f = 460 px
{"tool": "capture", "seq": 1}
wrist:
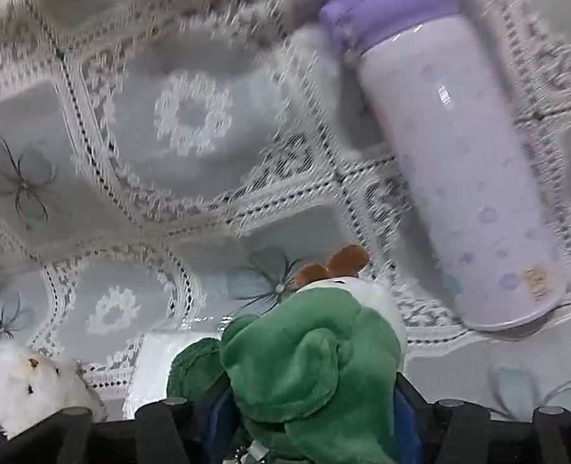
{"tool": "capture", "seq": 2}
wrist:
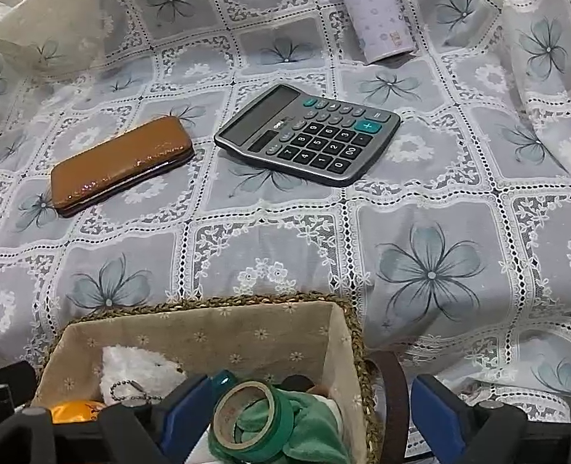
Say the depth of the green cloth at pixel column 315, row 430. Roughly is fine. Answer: 232 mm
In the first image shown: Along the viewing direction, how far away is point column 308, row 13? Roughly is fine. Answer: 208 mm
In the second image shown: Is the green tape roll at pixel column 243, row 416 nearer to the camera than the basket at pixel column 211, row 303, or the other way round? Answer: The green tape roll
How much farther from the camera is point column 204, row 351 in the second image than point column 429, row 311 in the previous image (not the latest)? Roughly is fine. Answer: 95 mm
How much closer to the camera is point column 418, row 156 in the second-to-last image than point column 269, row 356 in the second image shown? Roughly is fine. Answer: 132 mm
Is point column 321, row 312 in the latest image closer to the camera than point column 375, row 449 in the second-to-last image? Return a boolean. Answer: False
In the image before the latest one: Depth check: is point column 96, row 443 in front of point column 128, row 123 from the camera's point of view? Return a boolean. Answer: True
